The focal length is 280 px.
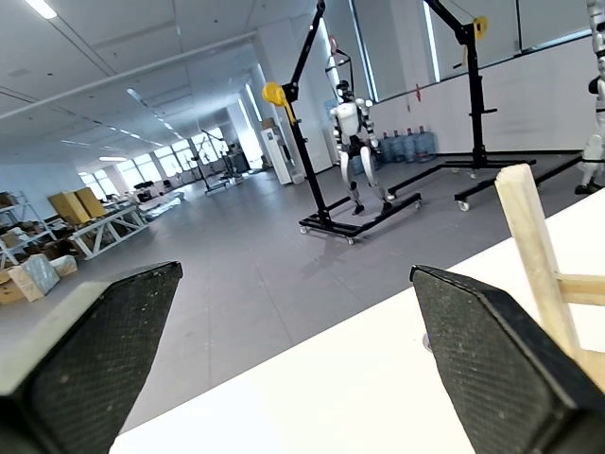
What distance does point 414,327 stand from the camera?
43.9cm

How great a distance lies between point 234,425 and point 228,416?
2.1 cm

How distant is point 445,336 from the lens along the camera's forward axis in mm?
77

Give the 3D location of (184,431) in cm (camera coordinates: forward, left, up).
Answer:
(41.2, 16.8, -26.3)

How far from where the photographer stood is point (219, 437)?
0.39 metres

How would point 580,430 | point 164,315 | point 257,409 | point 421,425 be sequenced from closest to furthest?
point 580,430, point 164,315, point 421,425, point 257,409

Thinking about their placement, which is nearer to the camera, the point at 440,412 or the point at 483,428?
the point at 483,428

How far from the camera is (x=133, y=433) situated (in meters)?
0.44

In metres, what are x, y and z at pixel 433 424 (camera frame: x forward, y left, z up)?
(0.313, -0.143, -0.191)

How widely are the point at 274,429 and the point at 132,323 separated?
367 mm

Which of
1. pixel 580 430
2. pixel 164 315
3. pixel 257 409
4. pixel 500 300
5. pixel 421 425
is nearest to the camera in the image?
pixel 580 430

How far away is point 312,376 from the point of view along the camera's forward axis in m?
0.42

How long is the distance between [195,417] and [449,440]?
34.3cm

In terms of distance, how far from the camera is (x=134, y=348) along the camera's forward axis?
0.07 meters

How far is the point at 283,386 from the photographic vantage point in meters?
0.43

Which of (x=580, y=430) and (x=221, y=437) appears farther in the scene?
(x=221, y=437)

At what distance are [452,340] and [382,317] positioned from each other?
42.9 cm

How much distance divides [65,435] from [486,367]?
8.3 cm

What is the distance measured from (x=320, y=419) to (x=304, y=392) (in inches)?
1.90

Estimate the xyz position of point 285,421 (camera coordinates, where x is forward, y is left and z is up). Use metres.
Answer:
(0.374, 0.021, -0.225)

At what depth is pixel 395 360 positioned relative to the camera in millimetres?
399

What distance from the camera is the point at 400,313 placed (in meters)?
0.48

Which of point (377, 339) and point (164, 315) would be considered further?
point (377, 339)
